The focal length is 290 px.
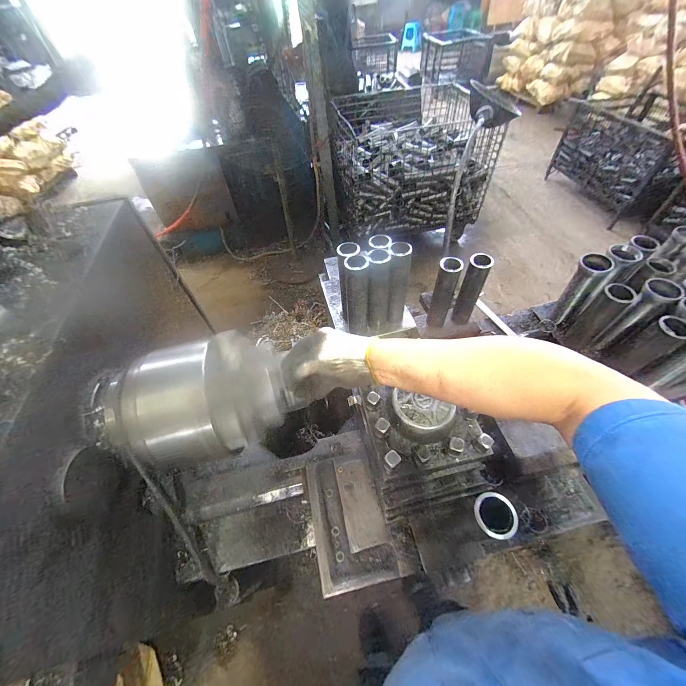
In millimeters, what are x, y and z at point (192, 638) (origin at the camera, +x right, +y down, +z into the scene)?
(-520, 1017, 1009)

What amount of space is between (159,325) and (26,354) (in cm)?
31.5

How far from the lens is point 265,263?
2179 millimetres

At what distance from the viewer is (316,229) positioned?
88.71 inches

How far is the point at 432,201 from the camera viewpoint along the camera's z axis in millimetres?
1930

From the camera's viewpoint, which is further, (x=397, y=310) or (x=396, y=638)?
(x=396, y=638)

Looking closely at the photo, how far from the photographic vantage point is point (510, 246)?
2113 mm

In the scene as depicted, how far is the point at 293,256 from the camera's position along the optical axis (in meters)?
2.11

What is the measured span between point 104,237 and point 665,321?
3.454 feet

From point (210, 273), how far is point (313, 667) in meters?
2.34

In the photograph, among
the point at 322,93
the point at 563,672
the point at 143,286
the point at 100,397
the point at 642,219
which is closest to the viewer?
the point at 563,672

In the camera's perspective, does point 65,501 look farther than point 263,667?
No

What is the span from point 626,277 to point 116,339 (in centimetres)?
99.8

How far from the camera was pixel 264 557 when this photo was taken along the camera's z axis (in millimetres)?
563

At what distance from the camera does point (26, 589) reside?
309mm

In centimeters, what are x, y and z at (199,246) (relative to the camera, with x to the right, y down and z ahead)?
(-108.7, -73.2, 221.1)

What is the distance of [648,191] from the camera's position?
1.89 meters

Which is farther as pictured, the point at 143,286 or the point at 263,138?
the point at 263,138

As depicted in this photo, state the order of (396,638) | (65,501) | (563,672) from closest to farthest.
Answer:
(563,672) → (65,501) → (396,638)

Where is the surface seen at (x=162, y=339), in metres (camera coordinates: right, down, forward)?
(-0.427, -0.009, 0.691)

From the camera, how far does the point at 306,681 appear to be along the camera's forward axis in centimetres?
98.5

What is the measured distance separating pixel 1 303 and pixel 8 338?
2.85 inches

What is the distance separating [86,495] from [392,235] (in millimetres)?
2046
